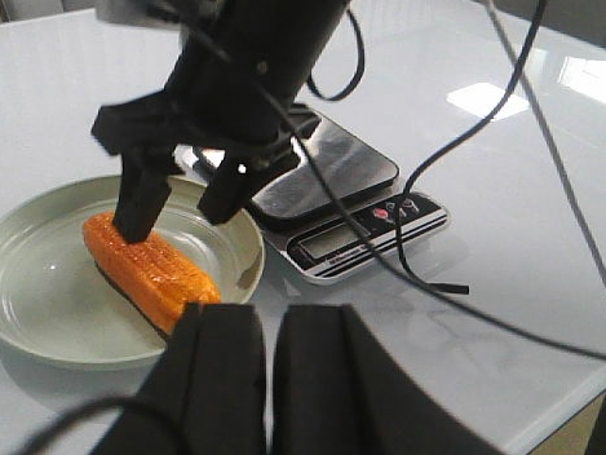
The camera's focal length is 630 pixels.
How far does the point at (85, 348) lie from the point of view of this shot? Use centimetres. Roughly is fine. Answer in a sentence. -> The distance from the camera to the point at (85, 348) is 39 centimetres.
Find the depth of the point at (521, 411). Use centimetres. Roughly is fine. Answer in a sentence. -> Seen from the camera, the point at (521, 411) lies at a depth of 40 centimetres.
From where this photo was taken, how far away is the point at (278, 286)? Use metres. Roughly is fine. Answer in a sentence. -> In camera coordinates, the point at (278, 286) has a depth of 0.46 metres.
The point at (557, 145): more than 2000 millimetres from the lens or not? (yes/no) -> no
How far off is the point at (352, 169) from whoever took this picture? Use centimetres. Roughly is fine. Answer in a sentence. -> The estimated depth of the point at (352, 169) from the camera is 53 centimetres.
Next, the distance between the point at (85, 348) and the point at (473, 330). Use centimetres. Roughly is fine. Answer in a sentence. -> The real-world distance between the point at (85, 348) and the point at (473, 330) is approximately 26 centimetres.
